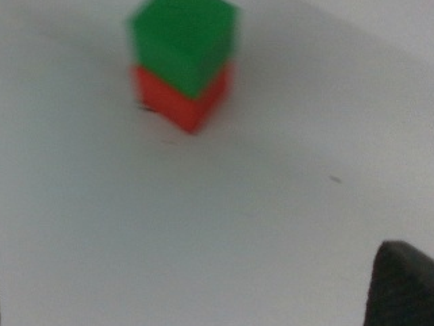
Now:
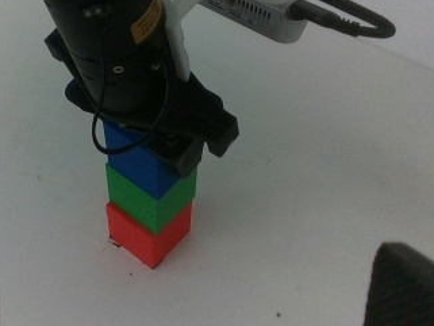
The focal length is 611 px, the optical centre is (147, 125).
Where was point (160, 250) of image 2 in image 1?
[199, 114]
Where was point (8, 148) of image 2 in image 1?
[16, 5]
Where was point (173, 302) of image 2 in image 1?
[217, 170]
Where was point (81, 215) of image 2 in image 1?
[107, 79]
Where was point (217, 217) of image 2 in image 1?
[261, 71]
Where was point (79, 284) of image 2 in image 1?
[111, 157]
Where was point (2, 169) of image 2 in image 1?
[11, 31]
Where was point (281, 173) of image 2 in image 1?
[334, 15]
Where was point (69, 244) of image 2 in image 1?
[96, 112]
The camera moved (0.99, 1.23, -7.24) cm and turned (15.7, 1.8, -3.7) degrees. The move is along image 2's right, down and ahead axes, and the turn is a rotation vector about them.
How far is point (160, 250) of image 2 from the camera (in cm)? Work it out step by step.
Match in image 1: (199, 114)
Lens distortion: small
Without the rotation = (199, 114) rotated by (-15.7, -1.8, 3.7) degrees = (176, 288)
Parallax in y = 288 − 250 = 38 px
Pixels from centre = 288 − 125 = 163 px
Depth = (focal length × move down − pixels from centre × move ahead) / parallax = (611 × 1.23 − 163 × (-7.24)) / 38 = (751.53 − (-1180.12)) / 38 = 1931.65 / 38 = 50.8 cm
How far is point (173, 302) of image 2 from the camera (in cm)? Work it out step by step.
Match in image 1: (217, 170)
Lens distortion: small
Without the rotation = (217, 170) rotated by (-15.7, -1.8, 3.7) degrees = (192, 350)
Parallax in y = 350 − 302 = 48 px
Pixels from centre = 350 − 125 = 225 px
Depth = (focal length × move down − pixels from centre × move ahead) / parallax = (611 × 1.23 − 225 × (-7.24)) / 48 = (751.53 − (-1629)) / 48 = 2380.53 / 48 = 49.6 cm
